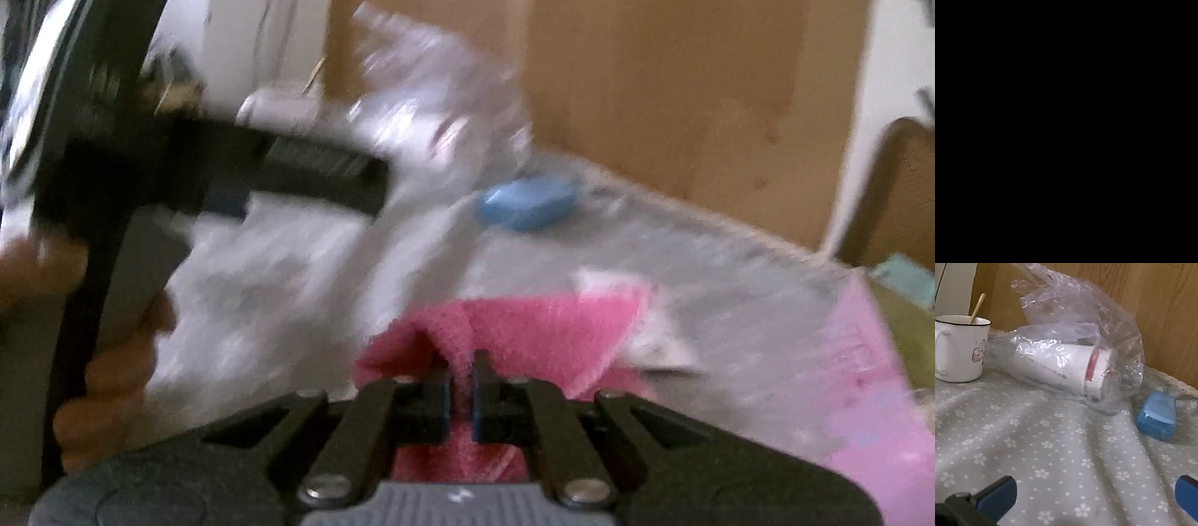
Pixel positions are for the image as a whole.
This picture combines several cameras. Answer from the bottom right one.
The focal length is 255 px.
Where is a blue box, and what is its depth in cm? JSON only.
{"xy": [1158, 416], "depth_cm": 32.0}
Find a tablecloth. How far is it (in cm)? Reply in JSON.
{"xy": [991, 430], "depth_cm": 22.6}
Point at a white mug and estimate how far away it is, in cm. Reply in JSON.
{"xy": [956, 353], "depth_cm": 28.7}
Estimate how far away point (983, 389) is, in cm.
29.8
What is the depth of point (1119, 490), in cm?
21.4
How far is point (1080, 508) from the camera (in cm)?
17.7
